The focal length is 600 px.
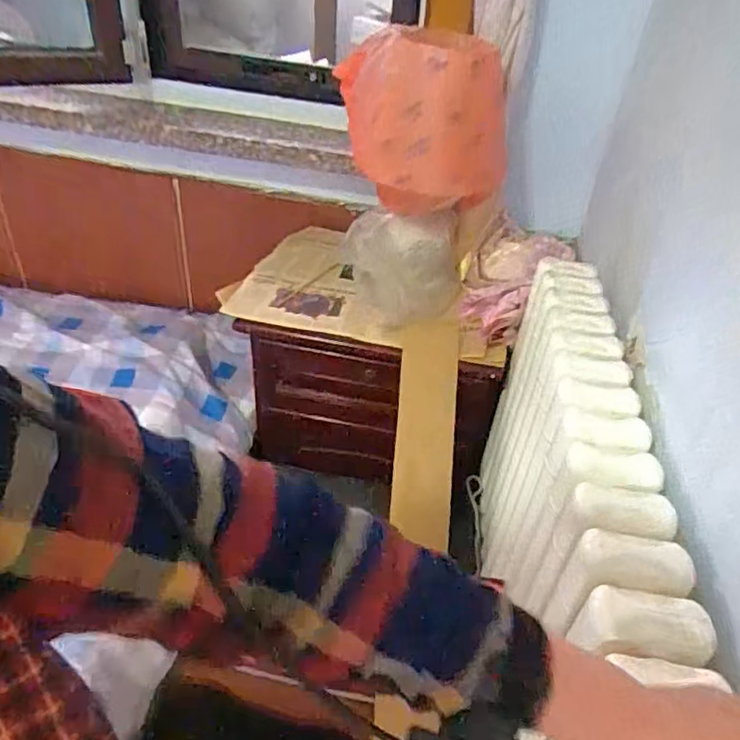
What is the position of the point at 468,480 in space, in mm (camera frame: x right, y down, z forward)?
(196, 220, 1166)

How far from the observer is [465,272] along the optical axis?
1.25m

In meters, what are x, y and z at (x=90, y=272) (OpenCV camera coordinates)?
(-0.793, -0.270, 1.817)

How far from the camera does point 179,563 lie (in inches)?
9.88

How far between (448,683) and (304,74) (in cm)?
137.6

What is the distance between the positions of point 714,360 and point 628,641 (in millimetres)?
380

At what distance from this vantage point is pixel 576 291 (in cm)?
91.2

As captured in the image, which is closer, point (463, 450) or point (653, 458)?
point (653, 458)

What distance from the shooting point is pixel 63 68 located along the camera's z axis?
120.8 cm

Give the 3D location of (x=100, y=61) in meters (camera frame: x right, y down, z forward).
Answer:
(-0.488, -0.557, 1.202)

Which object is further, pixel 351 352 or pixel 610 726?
pixel 351 352

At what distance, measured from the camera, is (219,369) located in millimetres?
1423

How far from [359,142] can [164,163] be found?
422mm

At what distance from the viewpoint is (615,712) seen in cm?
29.6

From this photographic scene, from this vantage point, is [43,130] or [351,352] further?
[43,130]

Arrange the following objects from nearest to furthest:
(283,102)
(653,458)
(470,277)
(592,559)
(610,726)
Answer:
(610,726), (592,559), (653,458), (470,277), (283,102)

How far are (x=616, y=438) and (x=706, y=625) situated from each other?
0.23m

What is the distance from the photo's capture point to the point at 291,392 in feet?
3.89

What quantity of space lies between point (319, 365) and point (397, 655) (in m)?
0.86

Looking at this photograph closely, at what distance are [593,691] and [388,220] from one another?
1011 millimetres

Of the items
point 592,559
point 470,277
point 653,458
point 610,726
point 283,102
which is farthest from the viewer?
point 283,102

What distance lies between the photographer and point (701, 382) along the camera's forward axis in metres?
0.67

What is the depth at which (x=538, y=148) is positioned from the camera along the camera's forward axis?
5.074ft
